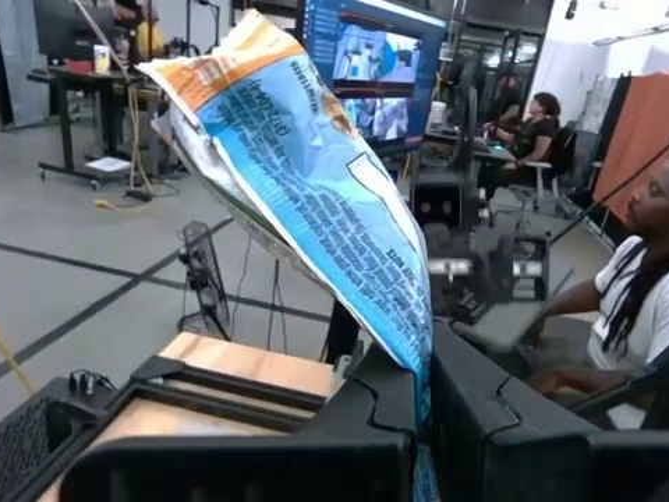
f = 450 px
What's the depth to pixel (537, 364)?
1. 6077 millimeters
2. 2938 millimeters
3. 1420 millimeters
3
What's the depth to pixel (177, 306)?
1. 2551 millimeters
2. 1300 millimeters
1
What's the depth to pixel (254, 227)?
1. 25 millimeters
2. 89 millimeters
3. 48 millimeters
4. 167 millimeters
2
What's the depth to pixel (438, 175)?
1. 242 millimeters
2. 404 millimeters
2
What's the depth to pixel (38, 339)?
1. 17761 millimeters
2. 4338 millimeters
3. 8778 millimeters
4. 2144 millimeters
4
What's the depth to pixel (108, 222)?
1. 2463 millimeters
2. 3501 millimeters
2
